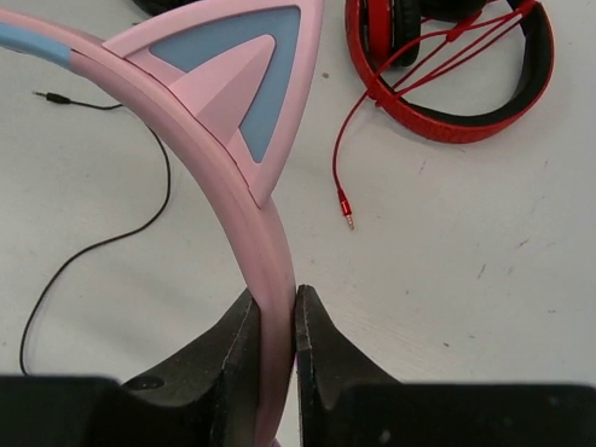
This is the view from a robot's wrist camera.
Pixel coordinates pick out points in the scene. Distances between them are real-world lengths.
The distance from the spot at (47, 309) to the spot at (214, 63) is 360 mm.
Going straight from the spot at (7, 302) to the headband at (241, 143) covers 379 mm.
Ranking the headband at (241, 143) and the spot at (395, 236) by depth, the farther comes out as the spot at (395, 236).
In camera coordinates, the spot at (214, 63) has a depth of 112 mm.
The spot at (424, 27) has a depth from the camera of 462 mm.
The photo places the spot at (543, 100) at a depth of 438 mm.
The actual distance between the spot at (543, 100) and the spot at (110, 82) is close to 432 mm.
Between the spot at (110, 82) and the spot at (47, 309), the one that comes first in depth is the spot at (110, 82).
